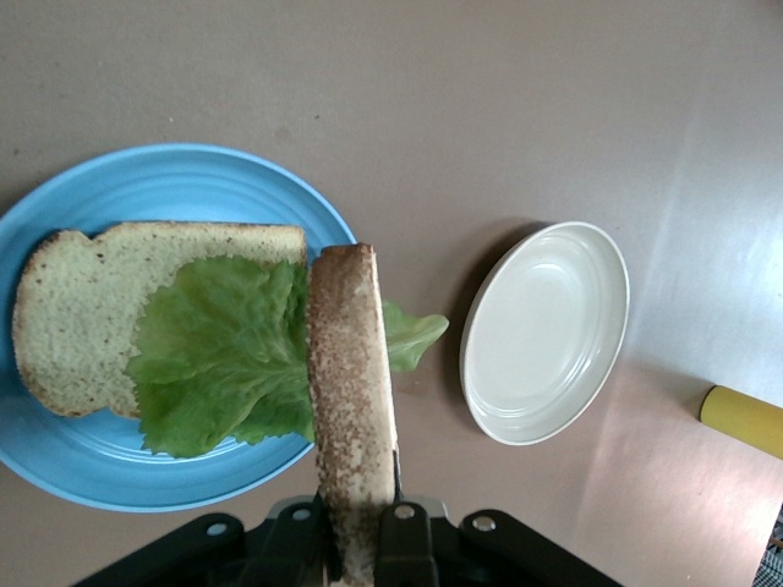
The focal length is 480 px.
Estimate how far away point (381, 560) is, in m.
0.09
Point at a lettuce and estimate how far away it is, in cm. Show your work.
Location: (218, 367)
Edges: (213, 258), (221, 439)
Apparent span = √((221 − 213)² + (439 − 258)²) = 181 px
Physical span ≈ 9.0 cm
Distance from the camera = focal length × physical span / apparent span = 480 × 9.0 / 181 = 23.9 cm
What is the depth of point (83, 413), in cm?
23.5
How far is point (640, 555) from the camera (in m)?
0.69
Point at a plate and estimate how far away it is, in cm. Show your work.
Location: (547, 317)
Edges: (491, 437), (595, 228)
Apparent span = √((595 − 491)² + (437 − 228)²) = 233 px
Physical span ≈ 19.8 cm
Distance from the camera = focal length × physical span / apparent span = 480 × 19.8 / 233 = 40.8 cm
